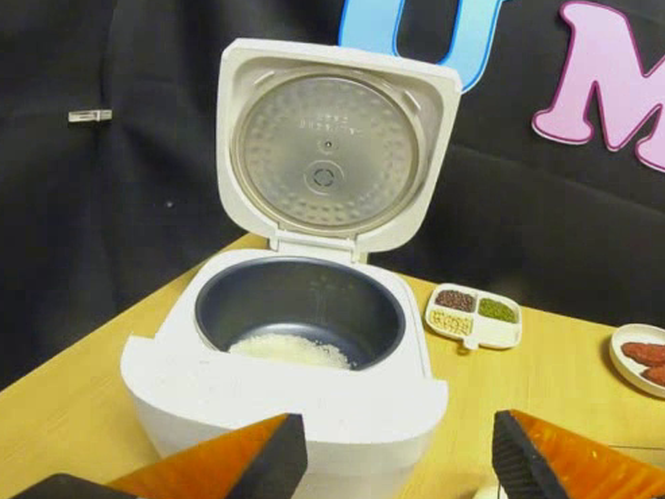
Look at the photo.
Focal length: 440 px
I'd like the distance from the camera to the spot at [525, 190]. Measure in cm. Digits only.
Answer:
71.7
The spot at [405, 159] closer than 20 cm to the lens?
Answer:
No.
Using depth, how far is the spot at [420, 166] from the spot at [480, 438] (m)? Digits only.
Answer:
0.362
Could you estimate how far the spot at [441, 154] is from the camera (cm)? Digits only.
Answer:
41.6
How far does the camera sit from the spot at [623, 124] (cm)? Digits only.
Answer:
60.4
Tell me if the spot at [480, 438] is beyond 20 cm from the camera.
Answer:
Yes.
